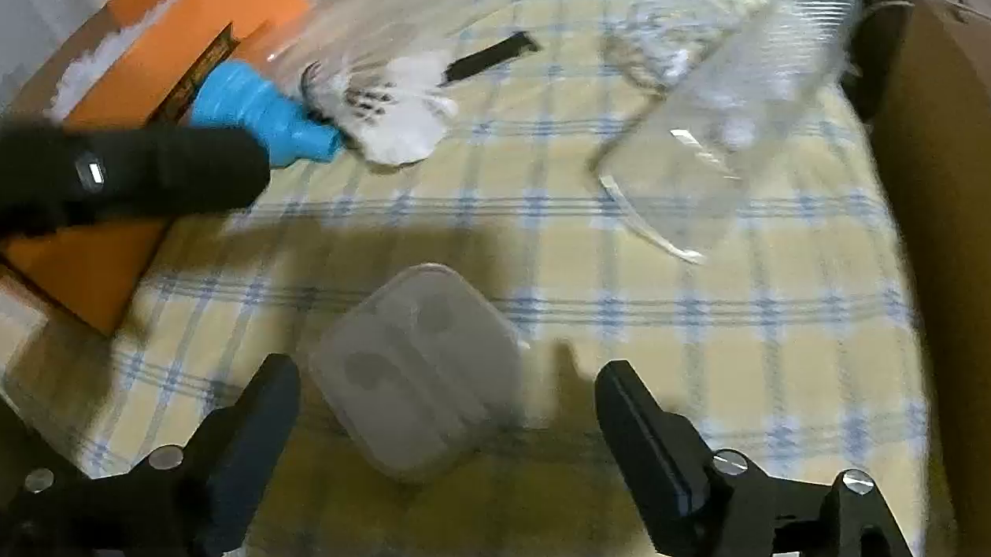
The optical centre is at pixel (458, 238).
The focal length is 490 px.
Measured from the camera, what are the coordinates of the blue funnel along x right, y down, z forward? Please use meters.
[-0.096, -0.059, 0.224]
Give the shuttlecock's coordinates in the camera frame, in meters, with axes x right, y down, z forward.
[-0.030, -0.058, 0.218]
